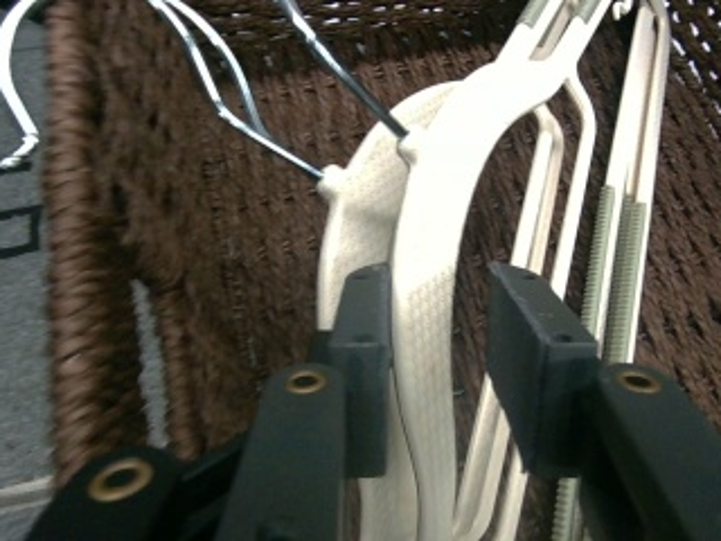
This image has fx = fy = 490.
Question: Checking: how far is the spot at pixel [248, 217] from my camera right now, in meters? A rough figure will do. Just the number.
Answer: 0.22

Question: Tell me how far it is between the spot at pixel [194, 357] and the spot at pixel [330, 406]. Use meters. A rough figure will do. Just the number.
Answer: 0.09

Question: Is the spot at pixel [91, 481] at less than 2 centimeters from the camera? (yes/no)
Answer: No

